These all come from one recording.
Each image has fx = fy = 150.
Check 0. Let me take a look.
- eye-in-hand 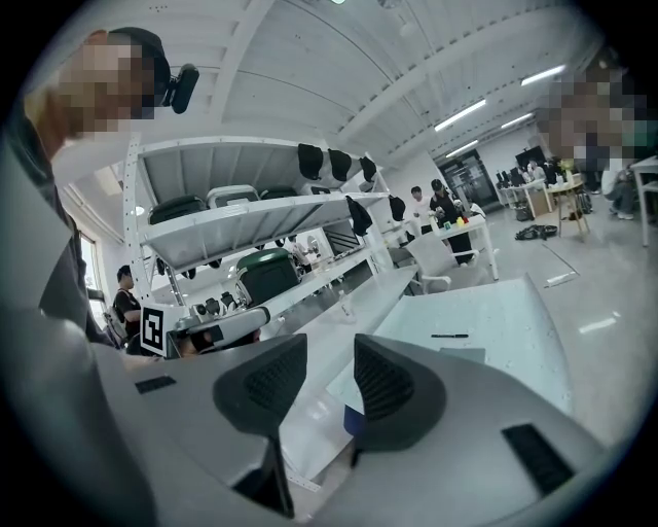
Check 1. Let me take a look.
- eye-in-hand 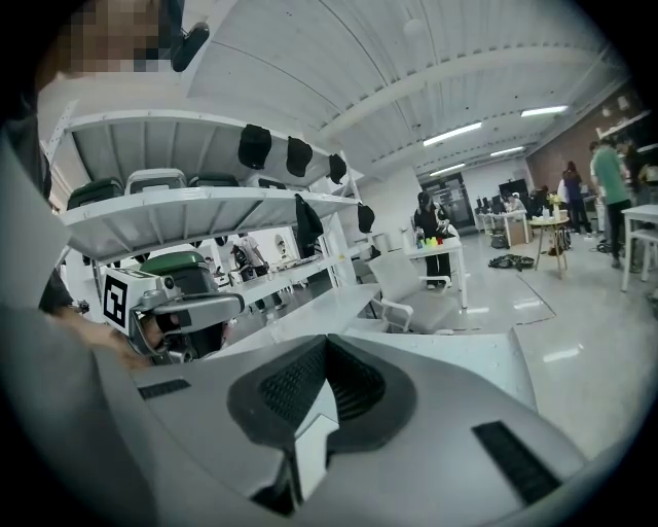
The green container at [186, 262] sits 0.47 metres from the camera.
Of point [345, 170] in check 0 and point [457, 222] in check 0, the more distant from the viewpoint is point [457, 222] in check 0.
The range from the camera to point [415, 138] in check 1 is 2.64 metres.
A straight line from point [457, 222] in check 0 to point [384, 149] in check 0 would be 2.66 metres long.
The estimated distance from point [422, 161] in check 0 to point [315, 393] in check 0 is 5.68 metres.
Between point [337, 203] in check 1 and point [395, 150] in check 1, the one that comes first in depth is point [337, 203] in check 1.
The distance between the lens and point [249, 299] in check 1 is 0.53 metres.
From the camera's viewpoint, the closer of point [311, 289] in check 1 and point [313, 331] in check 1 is point [313, 331] in check 1.
